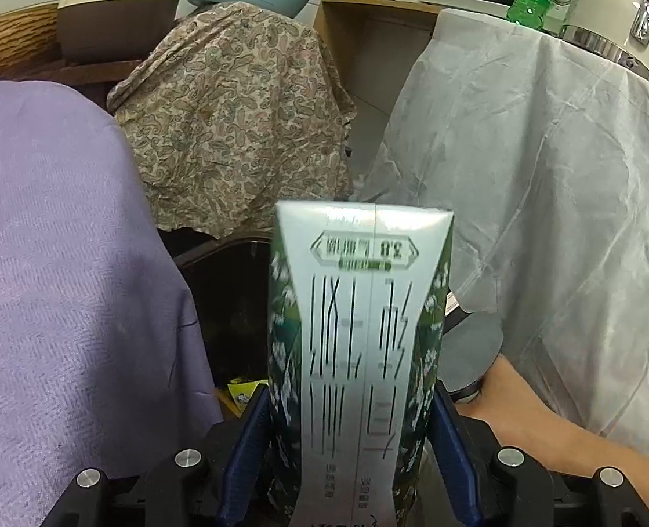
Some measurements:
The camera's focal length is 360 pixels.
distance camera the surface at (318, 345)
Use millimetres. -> Roughly 88 millimetres.
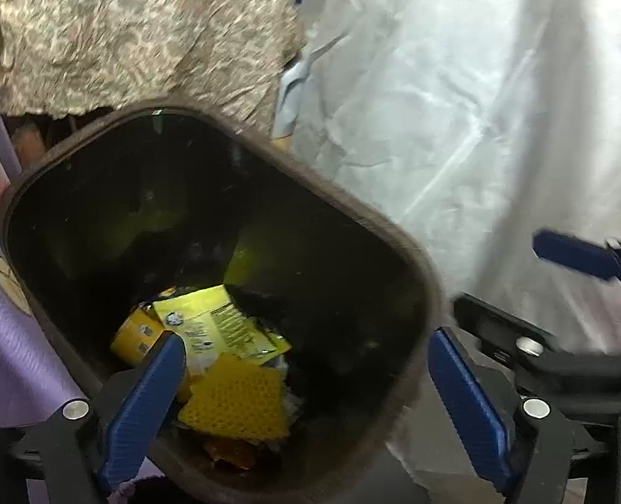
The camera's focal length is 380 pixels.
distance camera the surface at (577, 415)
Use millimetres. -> Roughly 86 millimetres.
